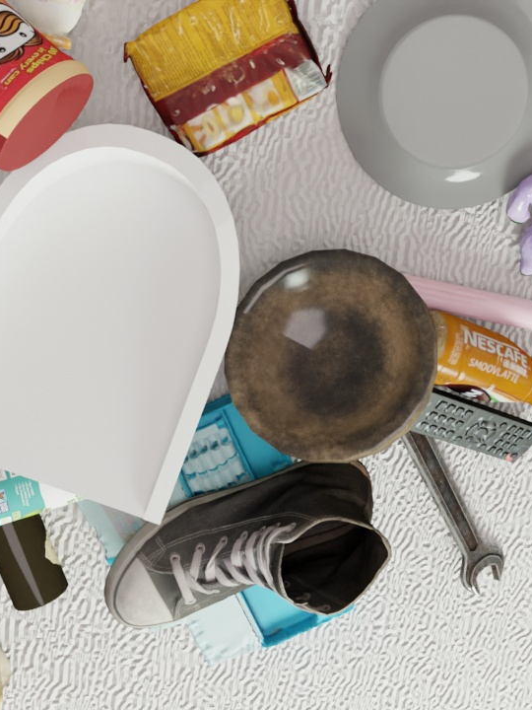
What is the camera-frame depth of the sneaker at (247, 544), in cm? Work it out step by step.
Edge pixels: (110, 566), (390, 546)
Physical size parallel to the image plane: about 21.8 cm
Size in the image = sqrt((390 - 110)^2 + (566 - 546)^2) = 281 px
Focal length: about 900 px
Distance = focal length * physical size / size in the image = 900 * 21.8 / 281 = 69.8 cm
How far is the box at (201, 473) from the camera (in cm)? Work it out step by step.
Edge pixels: (194, 435), (334, 618)
Physical size parallel to the image plane: about 19.7 cm
Size in the image = sqrt((334 - 194)^2 + (618 - 435)^2) = 230 px
Distance = focal length * physical size / size in the image = 900 * 19.7 / 230 = 77.1 cm
